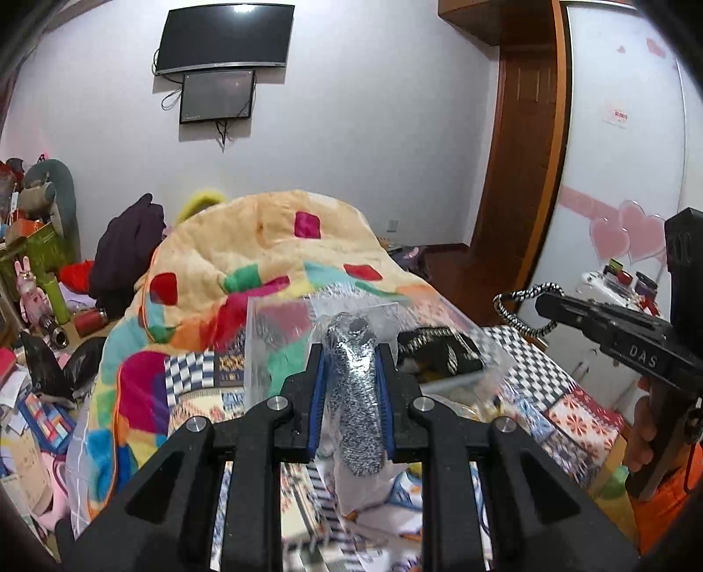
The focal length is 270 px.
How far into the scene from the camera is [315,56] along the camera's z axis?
1130mm

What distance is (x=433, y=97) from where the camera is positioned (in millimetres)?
1538

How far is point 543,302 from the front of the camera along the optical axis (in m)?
0.16

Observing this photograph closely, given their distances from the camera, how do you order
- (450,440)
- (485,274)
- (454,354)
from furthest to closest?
(485,274)
(454,354)
(450,440)

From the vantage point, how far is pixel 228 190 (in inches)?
53.57

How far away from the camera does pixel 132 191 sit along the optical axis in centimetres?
107.5

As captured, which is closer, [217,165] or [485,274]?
[217,165]

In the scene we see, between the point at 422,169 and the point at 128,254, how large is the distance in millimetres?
1854

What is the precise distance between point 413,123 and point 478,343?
5.863 feet

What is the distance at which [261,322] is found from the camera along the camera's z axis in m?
0.29

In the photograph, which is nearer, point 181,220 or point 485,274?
point 181,220

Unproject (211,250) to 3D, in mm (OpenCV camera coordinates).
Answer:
(-392, -93, 675)

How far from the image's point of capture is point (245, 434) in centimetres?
6.2

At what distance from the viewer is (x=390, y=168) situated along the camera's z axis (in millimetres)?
1720

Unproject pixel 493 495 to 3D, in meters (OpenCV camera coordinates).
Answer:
(0.039, 0.058, 0.049)

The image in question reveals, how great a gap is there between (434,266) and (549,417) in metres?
1.86

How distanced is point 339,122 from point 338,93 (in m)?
0.18
